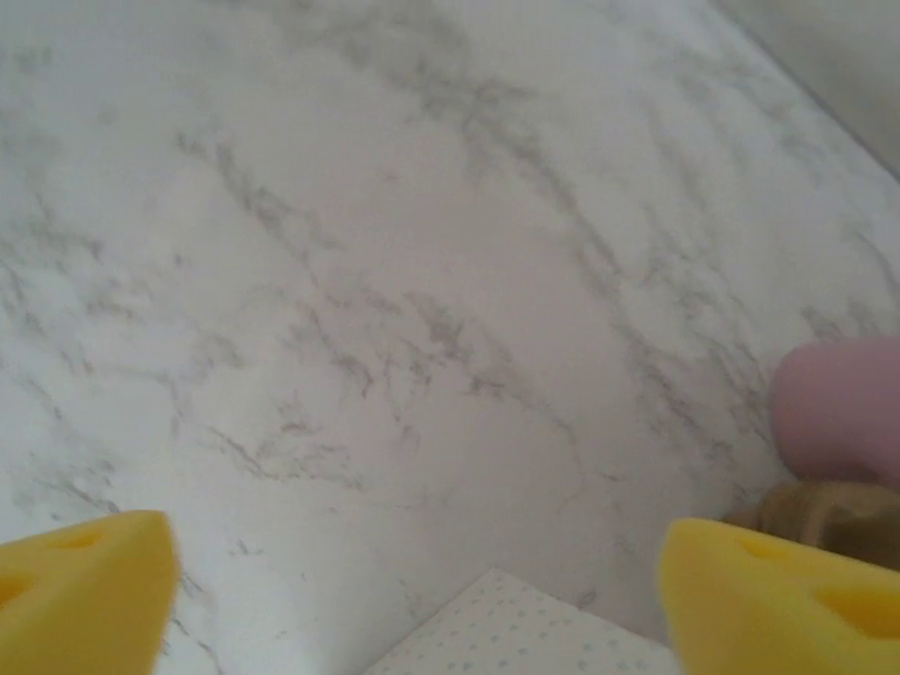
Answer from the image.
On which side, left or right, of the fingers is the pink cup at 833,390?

right

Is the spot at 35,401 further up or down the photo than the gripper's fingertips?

up

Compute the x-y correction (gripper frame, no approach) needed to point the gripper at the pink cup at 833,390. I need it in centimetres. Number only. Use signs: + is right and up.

[26.4, -12.6]

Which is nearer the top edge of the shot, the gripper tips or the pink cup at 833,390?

the pink cup at 833,390

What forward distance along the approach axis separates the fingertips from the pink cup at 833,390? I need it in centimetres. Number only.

25.6

